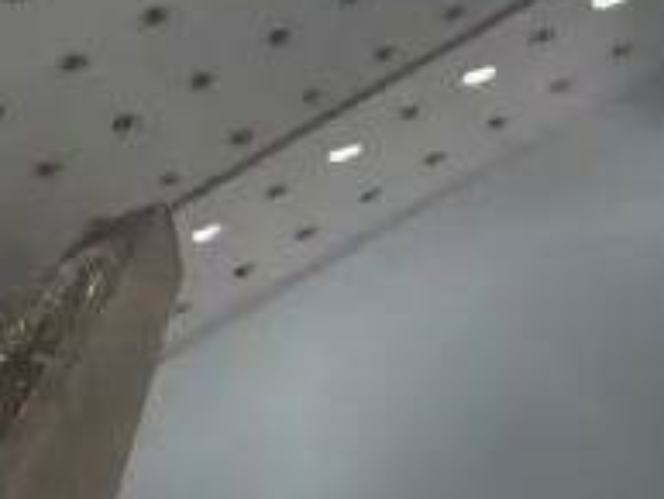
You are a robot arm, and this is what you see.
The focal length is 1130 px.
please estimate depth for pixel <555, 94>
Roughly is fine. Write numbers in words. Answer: Fourteen inches
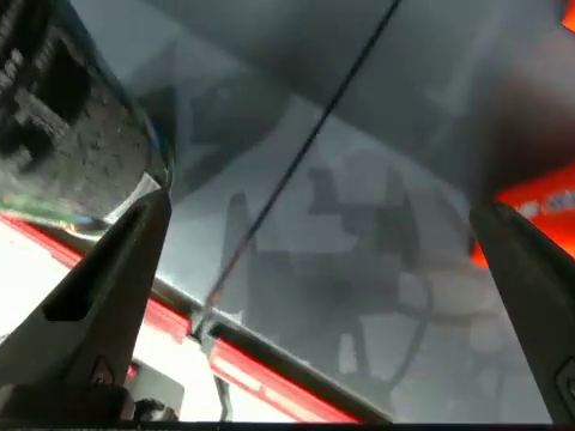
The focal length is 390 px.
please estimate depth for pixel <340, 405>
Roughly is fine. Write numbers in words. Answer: Eight inches
